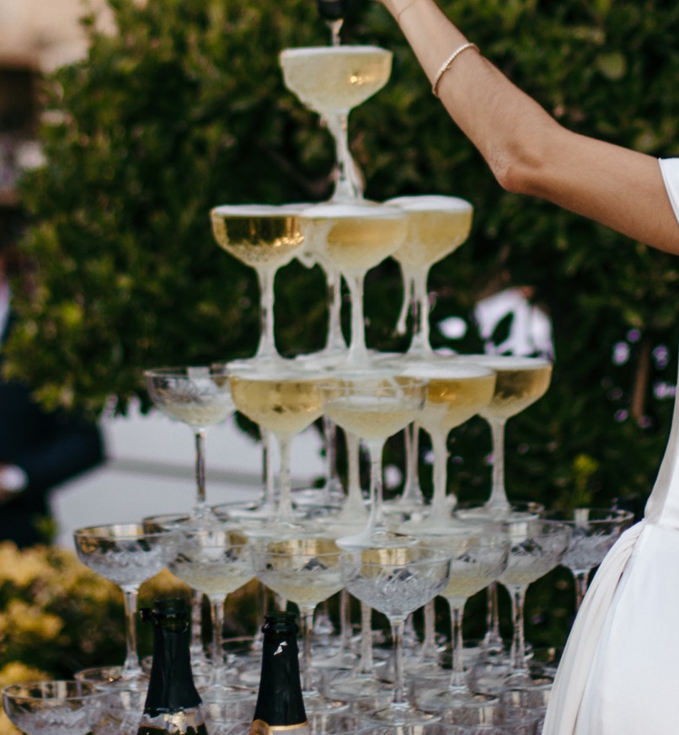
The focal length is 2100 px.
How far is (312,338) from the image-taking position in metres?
3.87

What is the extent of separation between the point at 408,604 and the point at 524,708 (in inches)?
8.2

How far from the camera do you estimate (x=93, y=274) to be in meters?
3.86

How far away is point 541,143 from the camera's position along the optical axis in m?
2.33

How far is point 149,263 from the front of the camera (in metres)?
3.84

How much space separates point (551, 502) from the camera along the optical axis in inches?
146

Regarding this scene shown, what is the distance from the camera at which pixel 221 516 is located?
2.70 meters

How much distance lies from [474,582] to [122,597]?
5.46 feet

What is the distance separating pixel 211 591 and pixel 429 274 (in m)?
1.17

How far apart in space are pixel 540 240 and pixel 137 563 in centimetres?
133

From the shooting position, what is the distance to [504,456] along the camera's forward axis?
11.8 ft

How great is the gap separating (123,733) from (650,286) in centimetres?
147

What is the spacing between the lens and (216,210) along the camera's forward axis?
2701 millimetres

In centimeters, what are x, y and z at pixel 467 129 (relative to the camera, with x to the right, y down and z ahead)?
(15, -28, 243)

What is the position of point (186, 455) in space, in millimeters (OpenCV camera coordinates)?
(-461, 265, 6368)

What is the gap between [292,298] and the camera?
12.7ft

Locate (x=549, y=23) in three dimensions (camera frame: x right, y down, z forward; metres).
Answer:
(0.36, -0.59, 3.57)

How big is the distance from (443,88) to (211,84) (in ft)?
4.43
